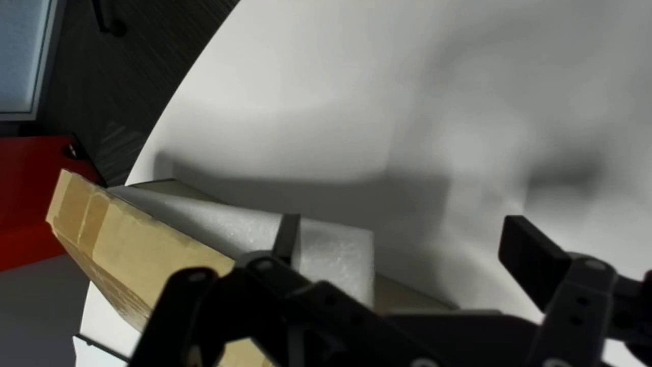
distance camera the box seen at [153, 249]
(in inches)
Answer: 7.8 inches
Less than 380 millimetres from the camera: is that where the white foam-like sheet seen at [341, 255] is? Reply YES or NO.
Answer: YES
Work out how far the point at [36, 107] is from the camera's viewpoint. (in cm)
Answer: 253.8 centimetres
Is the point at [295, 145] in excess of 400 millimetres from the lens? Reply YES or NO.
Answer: NO
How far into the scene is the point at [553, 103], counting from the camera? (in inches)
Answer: 6.7 inches
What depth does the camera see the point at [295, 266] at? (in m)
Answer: 0.136 metres
